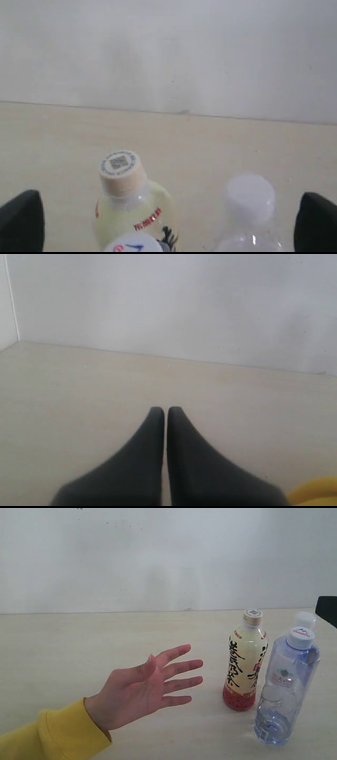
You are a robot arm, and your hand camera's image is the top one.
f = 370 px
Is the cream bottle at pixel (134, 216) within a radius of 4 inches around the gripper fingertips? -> No.
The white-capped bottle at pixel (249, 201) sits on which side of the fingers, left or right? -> right
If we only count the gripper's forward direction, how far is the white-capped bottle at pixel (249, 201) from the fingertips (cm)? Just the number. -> 9.6
